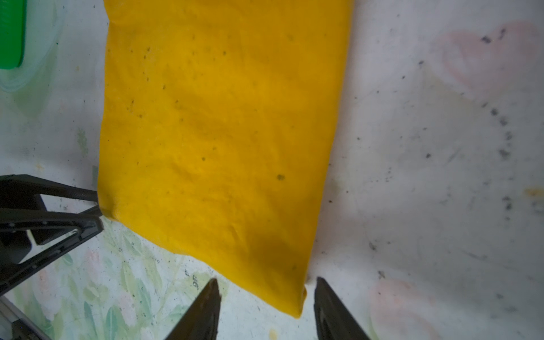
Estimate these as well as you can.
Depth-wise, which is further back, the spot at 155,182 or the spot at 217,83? the spot at 155,182
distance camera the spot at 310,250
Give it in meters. 0.111 metres
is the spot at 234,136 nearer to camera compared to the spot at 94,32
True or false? true
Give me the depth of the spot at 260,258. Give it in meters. 0.116 metres
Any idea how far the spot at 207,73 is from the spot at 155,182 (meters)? 0.084 metres
